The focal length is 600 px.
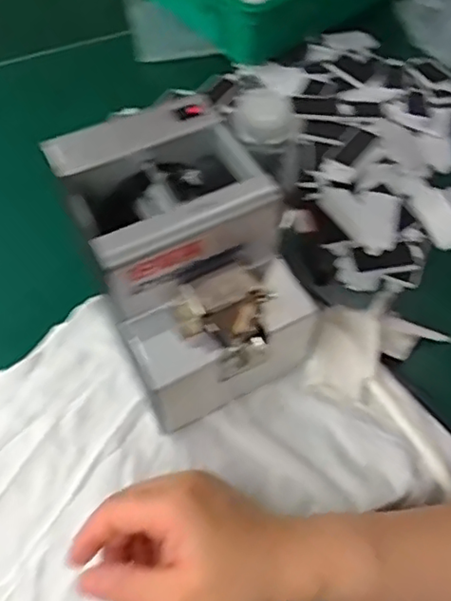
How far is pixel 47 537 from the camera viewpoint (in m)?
0.42

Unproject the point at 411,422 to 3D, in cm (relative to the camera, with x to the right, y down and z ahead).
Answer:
(13.8, 8.8, 45.2)

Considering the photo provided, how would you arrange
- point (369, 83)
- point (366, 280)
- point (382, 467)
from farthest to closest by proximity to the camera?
point (369, 83)
point (366, 280)
point (382, 467)

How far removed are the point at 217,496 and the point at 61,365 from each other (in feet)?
0.57

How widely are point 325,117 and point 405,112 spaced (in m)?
0.09

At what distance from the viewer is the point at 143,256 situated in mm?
376

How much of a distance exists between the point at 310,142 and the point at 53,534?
0.41 metres

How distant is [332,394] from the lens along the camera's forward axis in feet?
1.52

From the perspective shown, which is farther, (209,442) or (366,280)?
(366,280)

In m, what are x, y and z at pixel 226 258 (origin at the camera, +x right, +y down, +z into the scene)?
(0.001, -0.030, 0.413)

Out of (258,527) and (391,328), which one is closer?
(258,527)

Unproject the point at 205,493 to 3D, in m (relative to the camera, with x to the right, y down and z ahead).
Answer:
(-0.011, 0.111, 0.374)

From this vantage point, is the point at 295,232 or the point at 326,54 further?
the point at 326,54

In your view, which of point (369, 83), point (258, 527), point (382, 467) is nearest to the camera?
point (258, 527)

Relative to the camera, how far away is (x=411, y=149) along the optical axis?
603mm

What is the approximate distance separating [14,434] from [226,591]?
7.49 inches

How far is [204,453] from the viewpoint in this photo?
1.468 ft

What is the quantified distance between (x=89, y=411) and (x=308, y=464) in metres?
0.16

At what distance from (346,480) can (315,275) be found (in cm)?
17.3

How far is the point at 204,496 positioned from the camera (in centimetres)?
37.2

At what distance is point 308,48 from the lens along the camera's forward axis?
2.238ft

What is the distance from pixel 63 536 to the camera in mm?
423

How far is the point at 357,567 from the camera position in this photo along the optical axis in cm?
37.1
